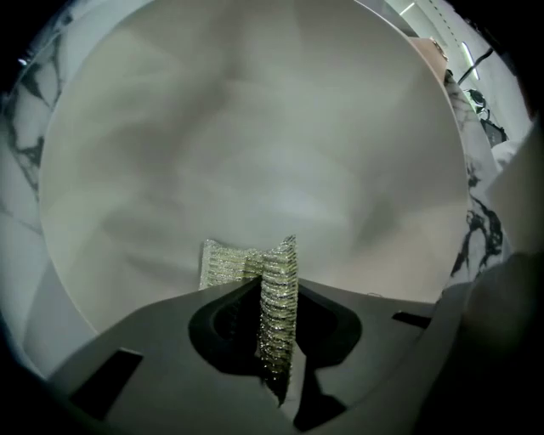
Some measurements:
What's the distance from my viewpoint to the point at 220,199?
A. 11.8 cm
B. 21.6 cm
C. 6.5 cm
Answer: A. 11.8 cm
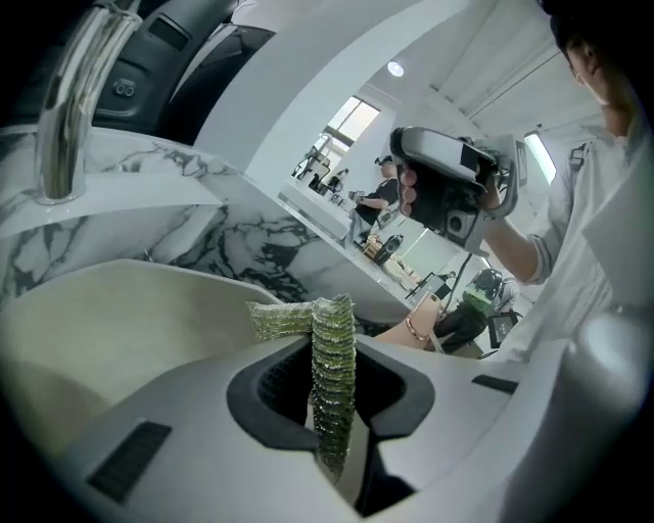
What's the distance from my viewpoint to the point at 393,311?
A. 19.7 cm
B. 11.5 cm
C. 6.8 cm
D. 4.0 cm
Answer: A. 19.7 cm
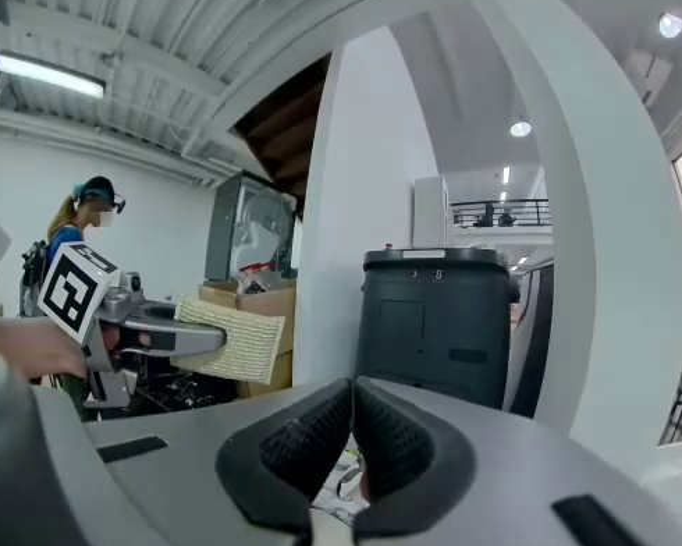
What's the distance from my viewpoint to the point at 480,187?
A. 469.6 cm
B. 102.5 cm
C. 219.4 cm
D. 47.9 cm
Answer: A. 469.6 cm
